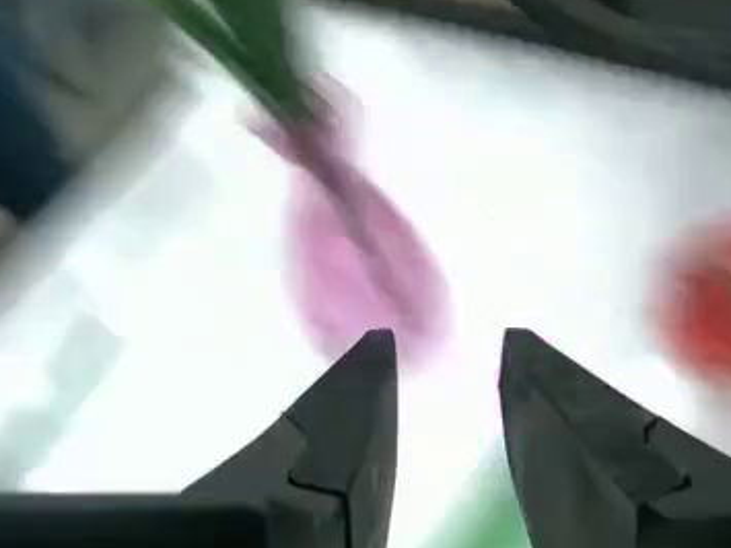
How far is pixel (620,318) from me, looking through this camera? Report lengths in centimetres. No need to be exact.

about 32 cm

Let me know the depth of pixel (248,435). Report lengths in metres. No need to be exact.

about 0.32 m

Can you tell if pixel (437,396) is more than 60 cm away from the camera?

no

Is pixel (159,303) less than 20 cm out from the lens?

no

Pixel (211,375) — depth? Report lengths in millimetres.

about 341 mm

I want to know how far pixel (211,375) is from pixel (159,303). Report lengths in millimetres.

about 59 mm

